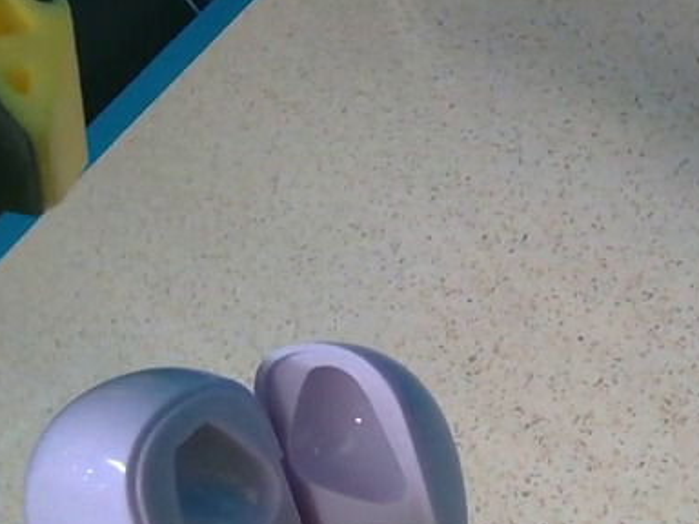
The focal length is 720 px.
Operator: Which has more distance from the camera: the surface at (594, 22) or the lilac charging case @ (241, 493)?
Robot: The surface at (594, 22) is further away.
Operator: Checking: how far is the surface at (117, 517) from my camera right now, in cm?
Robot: 7.5 centimetres from the camera.
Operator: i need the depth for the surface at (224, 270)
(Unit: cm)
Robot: Around 54.5 centimetres.
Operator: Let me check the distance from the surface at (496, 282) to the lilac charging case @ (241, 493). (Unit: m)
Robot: Roughly 0.349 metres.
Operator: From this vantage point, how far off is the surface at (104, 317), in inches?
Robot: The camera is 22.9 inches from the surface at (104, 317).
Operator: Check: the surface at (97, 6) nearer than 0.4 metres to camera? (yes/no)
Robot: no
